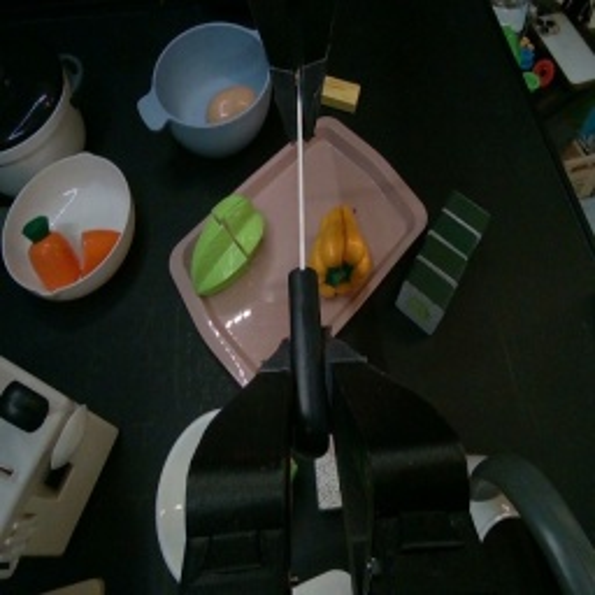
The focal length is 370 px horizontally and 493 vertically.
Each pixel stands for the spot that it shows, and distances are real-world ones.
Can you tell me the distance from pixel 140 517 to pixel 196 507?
0.276 m

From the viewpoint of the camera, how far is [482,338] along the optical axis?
33.4 centimetres

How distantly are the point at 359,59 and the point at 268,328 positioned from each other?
310 mm

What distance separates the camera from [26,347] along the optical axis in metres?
0.356

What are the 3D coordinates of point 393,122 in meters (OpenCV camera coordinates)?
(0.113, -0.159, 0.432)

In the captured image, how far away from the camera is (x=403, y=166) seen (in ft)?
1.340

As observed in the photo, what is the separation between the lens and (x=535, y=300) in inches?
13.51

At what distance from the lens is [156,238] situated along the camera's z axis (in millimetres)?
393

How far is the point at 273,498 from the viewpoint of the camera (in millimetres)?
69

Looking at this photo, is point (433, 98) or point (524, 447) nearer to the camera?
point (524, 447)

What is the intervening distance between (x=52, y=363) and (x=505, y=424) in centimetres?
41.7

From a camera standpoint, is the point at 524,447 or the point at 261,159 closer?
the point at 524,447

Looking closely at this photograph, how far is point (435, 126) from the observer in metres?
0.426

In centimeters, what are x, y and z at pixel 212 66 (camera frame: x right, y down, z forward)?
(-10.7, -21.9, 45.1)

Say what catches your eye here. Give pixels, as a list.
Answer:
- pink tray [373,177]

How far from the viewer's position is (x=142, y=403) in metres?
0.330

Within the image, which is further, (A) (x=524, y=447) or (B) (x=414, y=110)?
(B) (x=414, y=110)

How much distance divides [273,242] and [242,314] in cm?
6.8
